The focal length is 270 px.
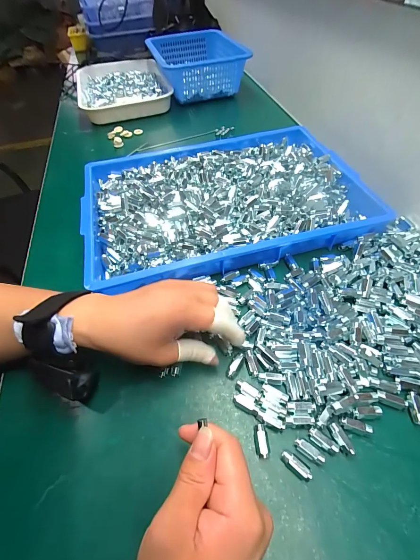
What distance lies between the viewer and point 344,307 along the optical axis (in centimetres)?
33.2

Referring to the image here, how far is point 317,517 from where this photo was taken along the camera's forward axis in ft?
0.741

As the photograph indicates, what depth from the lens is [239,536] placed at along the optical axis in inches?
6.39

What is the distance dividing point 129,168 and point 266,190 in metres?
0.249

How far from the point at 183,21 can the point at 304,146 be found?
749 mm

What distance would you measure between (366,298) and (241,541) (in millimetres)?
279

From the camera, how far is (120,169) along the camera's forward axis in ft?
1.636

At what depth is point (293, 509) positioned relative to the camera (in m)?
0.229

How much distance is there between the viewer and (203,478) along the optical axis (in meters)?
0.183

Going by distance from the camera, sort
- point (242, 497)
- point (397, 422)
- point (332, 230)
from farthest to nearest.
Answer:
point (332, 230)
point (397, 422)
point (242, 497)

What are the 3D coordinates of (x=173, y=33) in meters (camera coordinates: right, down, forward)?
(-0.108, -0.728, 0.807)

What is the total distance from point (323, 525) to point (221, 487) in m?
0.115

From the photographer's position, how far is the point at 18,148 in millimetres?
2259

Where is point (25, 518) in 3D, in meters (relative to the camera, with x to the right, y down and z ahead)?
(-0.157, 0.203, 0.232)

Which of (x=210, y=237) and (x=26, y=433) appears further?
(x=210, y=237)

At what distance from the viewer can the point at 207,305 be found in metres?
0.259

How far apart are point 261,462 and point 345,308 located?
19.5 centimetres

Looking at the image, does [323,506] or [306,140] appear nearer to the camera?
[323,506]

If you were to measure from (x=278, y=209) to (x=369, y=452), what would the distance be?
0.310 metres

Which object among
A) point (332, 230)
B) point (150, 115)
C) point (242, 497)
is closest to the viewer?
point (242, 497)

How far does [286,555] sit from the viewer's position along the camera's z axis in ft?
0.699

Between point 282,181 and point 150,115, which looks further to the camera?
point 150,115

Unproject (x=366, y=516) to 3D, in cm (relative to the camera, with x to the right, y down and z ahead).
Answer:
(12.9, 19.5, 22.5)
